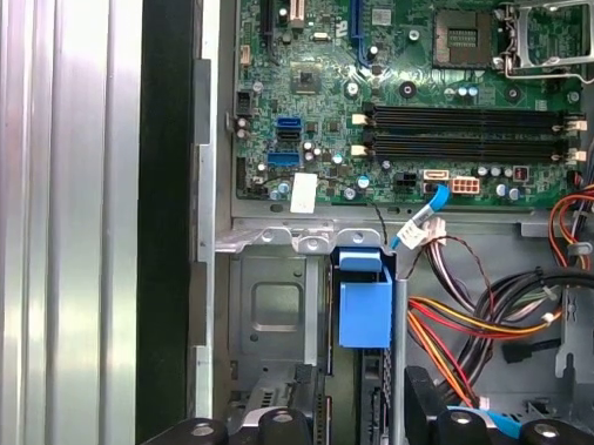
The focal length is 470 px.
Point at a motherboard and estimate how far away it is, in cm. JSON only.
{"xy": [375, 87], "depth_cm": 32.4}
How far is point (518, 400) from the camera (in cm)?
34.4
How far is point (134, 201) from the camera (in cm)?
34.2
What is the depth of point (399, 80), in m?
0.325
